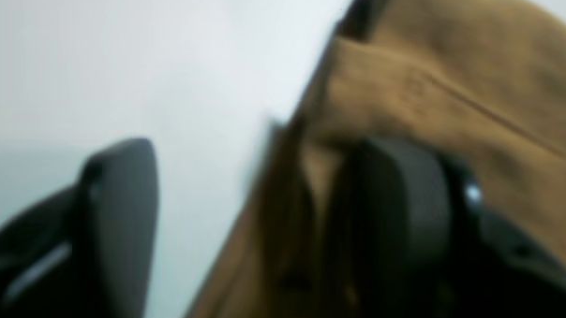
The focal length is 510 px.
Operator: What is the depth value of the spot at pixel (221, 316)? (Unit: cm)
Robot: 10.7
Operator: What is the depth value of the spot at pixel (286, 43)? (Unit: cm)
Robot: 14.6
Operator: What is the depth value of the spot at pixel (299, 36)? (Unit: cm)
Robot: 14.8
